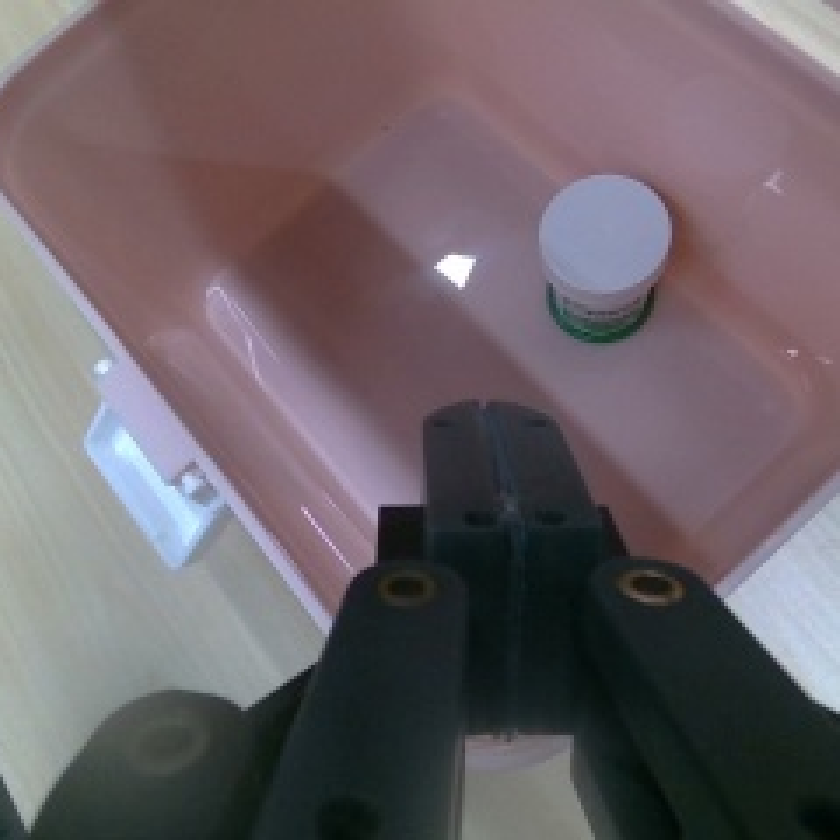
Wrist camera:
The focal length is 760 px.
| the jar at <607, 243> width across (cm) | 3.7 |
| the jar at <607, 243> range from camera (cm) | 23.3 |
